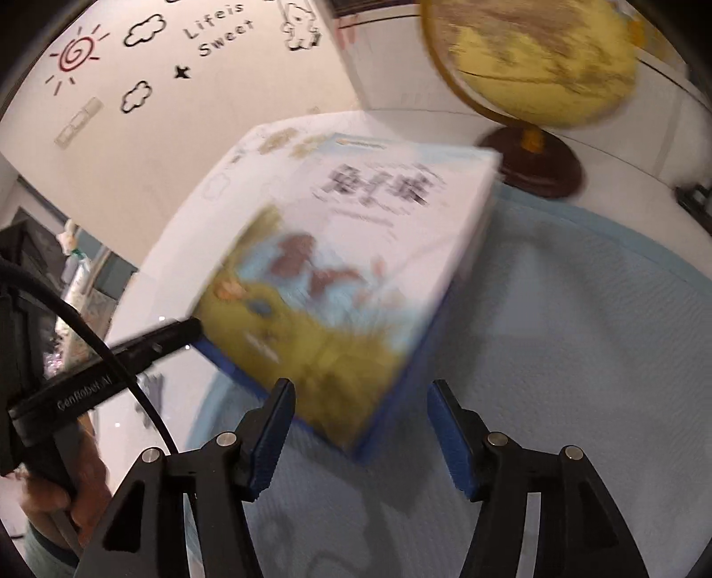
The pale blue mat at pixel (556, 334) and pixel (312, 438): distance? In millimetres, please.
183 mm

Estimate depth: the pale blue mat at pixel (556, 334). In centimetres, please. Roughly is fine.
15 cm from the camera.

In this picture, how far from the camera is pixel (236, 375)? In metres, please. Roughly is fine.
Roughly 0.15 m.

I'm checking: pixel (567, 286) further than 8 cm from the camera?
Yes.

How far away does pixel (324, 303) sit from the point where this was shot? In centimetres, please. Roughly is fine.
15 cm or so.

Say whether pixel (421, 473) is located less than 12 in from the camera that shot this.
Yes.

